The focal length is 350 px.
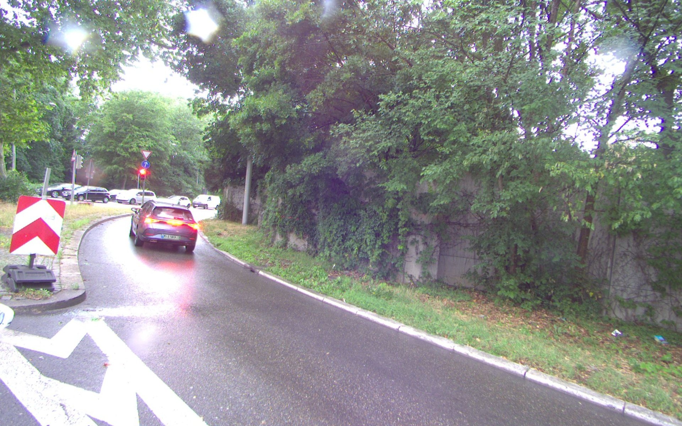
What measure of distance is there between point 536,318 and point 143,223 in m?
10.5

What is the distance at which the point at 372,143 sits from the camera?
687cm

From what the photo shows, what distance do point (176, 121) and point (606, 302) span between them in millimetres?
72943

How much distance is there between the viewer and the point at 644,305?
719 cm

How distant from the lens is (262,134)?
9994 millimetres

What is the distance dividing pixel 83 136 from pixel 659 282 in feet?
240

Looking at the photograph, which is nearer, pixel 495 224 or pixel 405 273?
pixel 495 224

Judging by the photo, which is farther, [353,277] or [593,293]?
[353,277]

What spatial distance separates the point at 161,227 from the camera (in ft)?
34.0

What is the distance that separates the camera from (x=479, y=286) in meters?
9.77

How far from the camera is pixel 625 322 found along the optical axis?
6977 mm

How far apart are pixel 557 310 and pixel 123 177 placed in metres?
62.8

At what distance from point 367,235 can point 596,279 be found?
523 cm

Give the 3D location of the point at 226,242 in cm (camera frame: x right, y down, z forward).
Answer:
(-495, 80, 1487)

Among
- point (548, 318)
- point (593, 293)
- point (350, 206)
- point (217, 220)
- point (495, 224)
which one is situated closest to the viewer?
point (548, 318)

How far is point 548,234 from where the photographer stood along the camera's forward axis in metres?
7.23

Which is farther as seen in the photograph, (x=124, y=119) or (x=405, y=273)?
(x=124, y=119)

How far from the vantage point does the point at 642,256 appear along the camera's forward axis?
719cm

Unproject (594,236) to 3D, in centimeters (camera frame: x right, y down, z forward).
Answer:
(568, 31, 790)

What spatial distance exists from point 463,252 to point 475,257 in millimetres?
354

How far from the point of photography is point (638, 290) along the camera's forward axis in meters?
7.24

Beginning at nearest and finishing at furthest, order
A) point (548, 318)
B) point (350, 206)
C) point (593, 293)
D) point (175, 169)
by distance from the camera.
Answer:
point (548, 318), point (593, 293), point (350, 206), point (175, 169)

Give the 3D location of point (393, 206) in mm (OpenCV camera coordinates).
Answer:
(1174, -363, 8077)
